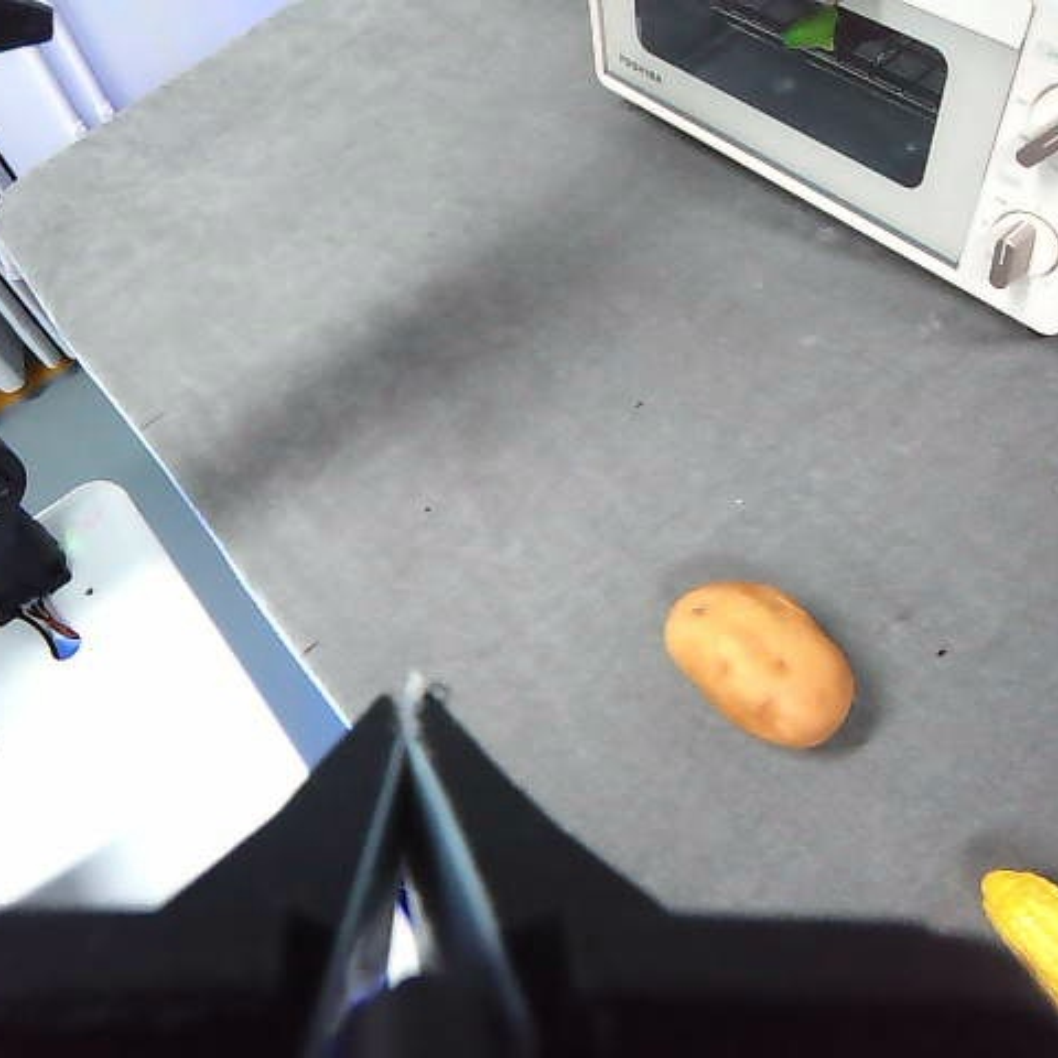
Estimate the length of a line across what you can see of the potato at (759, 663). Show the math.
True span ≈ 6.0 cm
Opposite edges: (716, 707), (808, 615)
Span in the image = √((808 − 716)² + (707 − 615)²) = 130 px
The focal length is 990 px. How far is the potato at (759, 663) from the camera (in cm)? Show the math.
Depth = focal length × true span / span in the image = 990 × 6.0 / 130 = 45.7 cm
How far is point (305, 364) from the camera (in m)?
0.68
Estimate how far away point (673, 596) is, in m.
0.54
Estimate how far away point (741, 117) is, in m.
0.63
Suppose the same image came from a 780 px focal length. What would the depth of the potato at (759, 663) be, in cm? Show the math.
Depth = focal length × true span / span in the image = 780 × 6.0 / 130 = 36.0 cm
